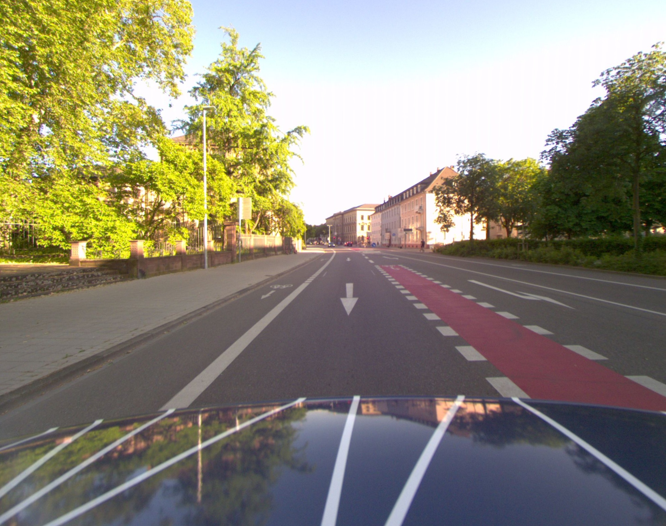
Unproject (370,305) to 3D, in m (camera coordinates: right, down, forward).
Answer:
(1.01, 1.07, 7.84)

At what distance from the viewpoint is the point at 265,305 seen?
27.5ft

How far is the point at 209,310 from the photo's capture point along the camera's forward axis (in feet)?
25.9

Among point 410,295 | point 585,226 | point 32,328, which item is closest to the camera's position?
point 32,328

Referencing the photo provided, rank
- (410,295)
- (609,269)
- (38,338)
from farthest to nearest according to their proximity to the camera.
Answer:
1. (609,269)
2. (410,295)
3. (38,338)

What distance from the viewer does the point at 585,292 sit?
28.7 ft

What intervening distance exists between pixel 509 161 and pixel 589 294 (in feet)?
127

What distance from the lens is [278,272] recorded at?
16234 millimetres

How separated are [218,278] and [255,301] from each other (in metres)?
5.49

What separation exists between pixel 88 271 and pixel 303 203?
28.4 m

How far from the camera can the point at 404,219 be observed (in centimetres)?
7402

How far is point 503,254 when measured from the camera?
24557mm

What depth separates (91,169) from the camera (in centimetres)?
2787

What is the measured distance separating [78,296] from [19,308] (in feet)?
5.03

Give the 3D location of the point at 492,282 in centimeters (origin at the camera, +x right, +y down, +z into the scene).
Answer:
(593, 72, 1098)

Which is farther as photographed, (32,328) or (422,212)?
(422,212)

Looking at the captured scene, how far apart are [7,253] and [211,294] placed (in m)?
28.3

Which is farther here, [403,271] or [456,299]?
[403,271]

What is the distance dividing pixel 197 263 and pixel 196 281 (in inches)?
167

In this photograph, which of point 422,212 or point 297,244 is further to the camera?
point 422,212

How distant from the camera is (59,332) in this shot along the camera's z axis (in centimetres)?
609

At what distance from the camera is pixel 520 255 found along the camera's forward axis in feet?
75.7

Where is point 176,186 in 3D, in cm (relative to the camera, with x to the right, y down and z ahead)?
(-719, -358, 1484)
